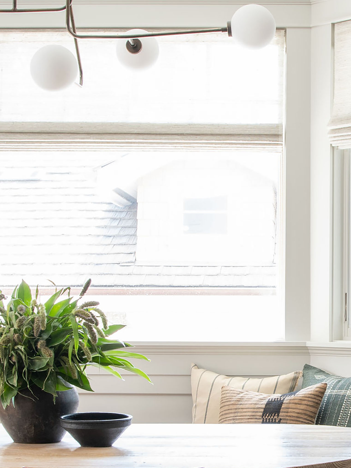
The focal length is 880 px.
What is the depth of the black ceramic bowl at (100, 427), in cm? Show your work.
Endpoints: (60, 422), (131, 422)
Actual span ≈ 22.6 cm
Apparent span = 131 − 60 = 71 px
Depth = focal length × actual span ÷ apparent span = 880 × 22.6 ÷ 71 = 280.1 cm
